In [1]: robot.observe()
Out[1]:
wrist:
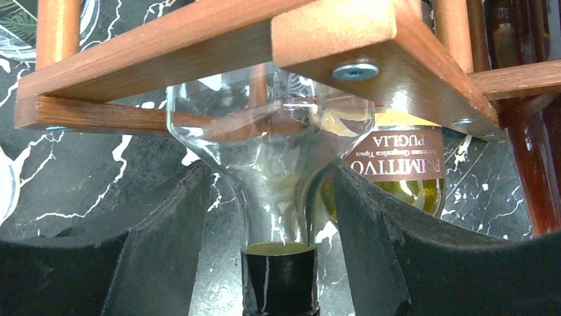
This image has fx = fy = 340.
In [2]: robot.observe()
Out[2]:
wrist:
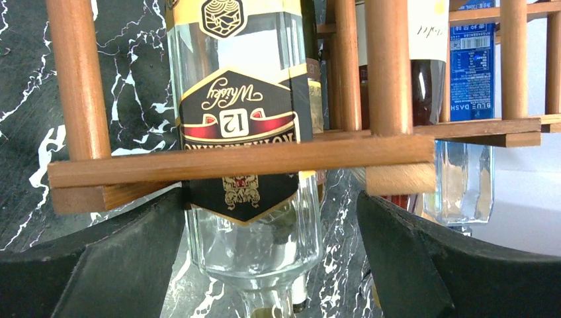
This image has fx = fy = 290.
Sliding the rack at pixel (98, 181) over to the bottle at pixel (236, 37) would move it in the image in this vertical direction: up.
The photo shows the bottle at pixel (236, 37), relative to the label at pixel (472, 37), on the left.
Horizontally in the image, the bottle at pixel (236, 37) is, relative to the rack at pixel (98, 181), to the right.
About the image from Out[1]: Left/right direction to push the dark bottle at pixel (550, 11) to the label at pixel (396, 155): left.
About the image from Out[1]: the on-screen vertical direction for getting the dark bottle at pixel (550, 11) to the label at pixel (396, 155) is down
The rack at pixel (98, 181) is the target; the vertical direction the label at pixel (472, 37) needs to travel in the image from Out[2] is down.
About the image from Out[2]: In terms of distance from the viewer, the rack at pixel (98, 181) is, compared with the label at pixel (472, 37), closer.
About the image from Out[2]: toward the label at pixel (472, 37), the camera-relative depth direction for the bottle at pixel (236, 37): farther
